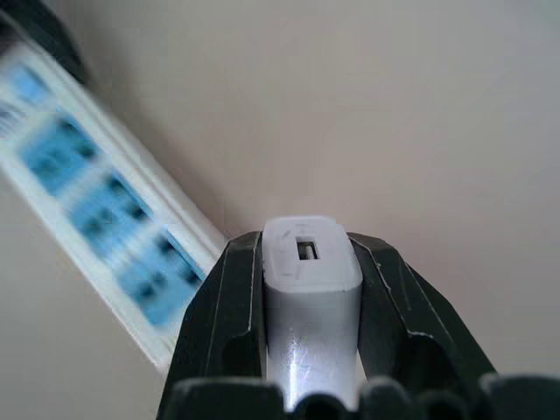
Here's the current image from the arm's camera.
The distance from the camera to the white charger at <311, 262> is 8 cm.
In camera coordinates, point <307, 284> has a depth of 7 cm.
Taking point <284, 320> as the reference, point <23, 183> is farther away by 11 cm.
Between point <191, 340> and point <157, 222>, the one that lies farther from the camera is point <157, 222>.
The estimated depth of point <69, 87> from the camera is 20 cm.
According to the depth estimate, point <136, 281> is 17 cm from the camera.
